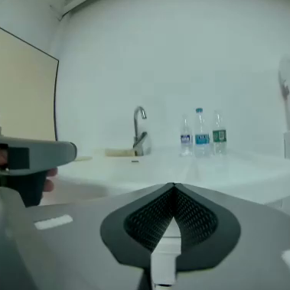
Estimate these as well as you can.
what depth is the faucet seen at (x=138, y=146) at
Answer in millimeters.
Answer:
620 millimeters
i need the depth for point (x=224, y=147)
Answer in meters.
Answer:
0.437 meters
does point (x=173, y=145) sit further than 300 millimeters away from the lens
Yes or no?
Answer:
Yes
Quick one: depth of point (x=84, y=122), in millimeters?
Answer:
871 millimeters
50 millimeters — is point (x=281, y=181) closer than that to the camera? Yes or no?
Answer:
No
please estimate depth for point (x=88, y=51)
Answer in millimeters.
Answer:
852 millimeters
